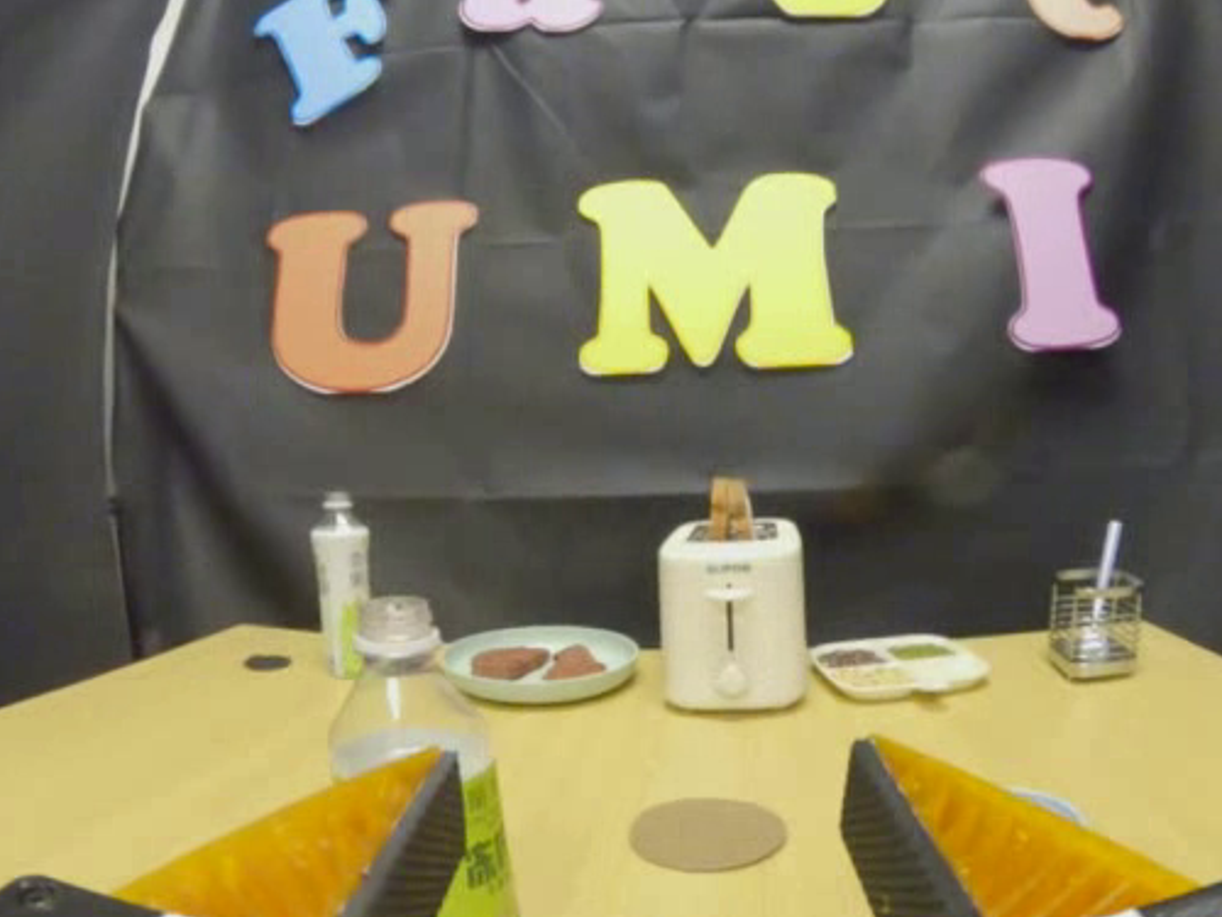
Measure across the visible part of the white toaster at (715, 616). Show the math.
Physical span: about 12.1 cm
Opposite edges: (660, 618), (804, 613)
Apparent span = sqrt((804 - 660)^2 + (618 - 613)^2) = 144 px
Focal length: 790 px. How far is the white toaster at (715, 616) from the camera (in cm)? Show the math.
Depth = focal length * physical span / apparent span = 790 * 12.1 / 144 = 66.4 cm
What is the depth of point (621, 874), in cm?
36.3
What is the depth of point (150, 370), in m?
0.956
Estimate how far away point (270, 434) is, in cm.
97.6
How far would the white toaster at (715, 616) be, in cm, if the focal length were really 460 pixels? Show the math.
Depth = focal length * physical span / apparent span = 460 * 12.1 / 144 = 38.7 cm
